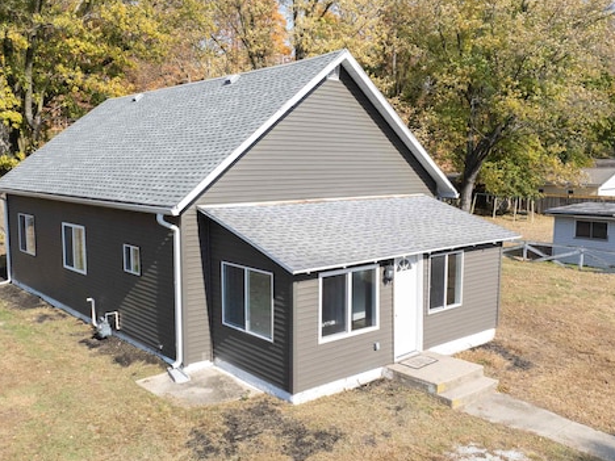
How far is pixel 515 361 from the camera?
1301cm

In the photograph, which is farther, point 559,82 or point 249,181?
point 559,82

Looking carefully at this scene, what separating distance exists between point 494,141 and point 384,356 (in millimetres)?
21561

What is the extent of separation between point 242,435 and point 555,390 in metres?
6.33

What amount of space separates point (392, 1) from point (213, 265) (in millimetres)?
23716

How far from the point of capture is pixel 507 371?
1241 centimetres

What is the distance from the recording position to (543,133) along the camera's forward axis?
29995 mm

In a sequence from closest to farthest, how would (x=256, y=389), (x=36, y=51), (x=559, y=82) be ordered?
(x=256, y=389) < (x=36, y=51) < (x=559, y=82)

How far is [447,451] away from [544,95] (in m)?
23.9

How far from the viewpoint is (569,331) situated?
15.3 meters

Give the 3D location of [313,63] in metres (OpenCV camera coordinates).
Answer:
(0.13, -4.03, 13.62)

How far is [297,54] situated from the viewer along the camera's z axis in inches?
1157

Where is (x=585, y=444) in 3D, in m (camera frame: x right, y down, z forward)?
(4.37, 3.38, 9.19)

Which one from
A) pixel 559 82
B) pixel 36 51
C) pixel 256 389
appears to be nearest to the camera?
pixel 256 389

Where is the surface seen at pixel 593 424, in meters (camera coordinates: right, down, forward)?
(4.86, 3.32, 9.95)

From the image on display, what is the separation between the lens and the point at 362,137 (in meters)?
14.3

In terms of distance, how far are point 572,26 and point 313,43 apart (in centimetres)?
1252

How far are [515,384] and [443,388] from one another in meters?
1.85

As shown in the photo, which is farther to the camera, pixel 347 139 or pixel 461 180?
pixel 461 180

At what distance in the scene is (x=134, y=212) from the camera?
41.4ft

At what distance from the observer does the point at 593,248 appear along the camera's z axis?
87.3 feet

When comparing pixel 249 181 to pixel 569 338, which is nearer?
pixel 249 181

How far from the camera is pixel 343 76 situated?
44.7 ft
